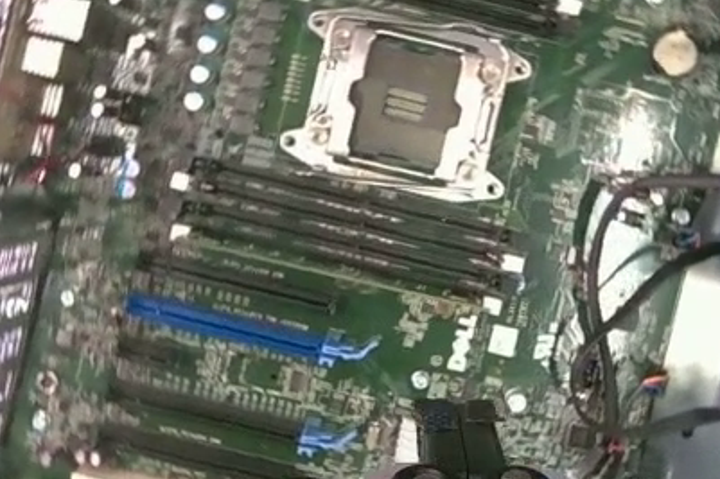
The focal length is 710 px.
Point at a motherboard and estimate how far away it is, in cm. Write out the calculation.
Pixel: (338, 106)
Opposite edges: (13, 174), (572, 260)
Size in the image = √((572 - 13)² + (260 - 174)²) = 566 px
Physical size ≈ 25.1 cm
Depth = focal length × physical size / size in the image = 710 × 25.1 / 566 = 31.5 cm
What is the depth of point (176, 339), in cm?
32.1
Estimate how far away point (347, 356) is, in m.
0.307
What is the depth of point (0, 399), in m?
0.309
